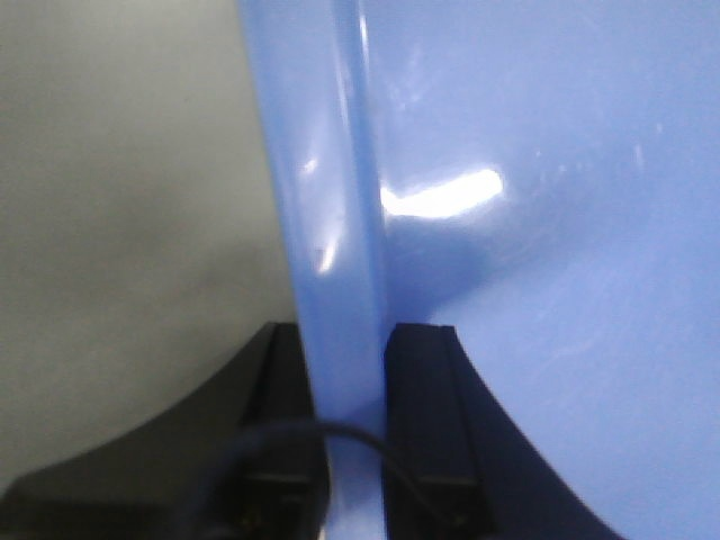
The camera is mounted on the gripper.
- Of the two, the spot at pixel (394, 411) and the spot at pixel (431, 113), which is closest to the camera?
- the spot at pixel (394, 411)
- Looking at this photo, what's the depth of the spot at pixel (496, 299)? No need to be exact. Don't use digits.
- thirteen centimetres
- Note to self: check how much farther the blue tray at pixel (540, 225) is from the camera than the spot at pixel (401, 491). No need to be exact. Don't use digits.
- five centimetres
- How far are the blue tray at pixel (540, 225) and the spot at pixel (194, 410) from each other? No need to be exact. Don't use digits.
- nine centimetres
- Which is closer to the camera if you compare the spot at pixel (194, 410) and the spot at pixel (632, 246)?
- the spot at pixel (194, 410)
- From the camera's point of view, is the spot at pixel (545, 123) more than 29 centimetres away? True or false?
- false
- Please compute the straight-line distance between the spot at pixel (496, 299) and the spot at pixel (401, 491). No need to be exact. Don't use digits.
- seven centimetres
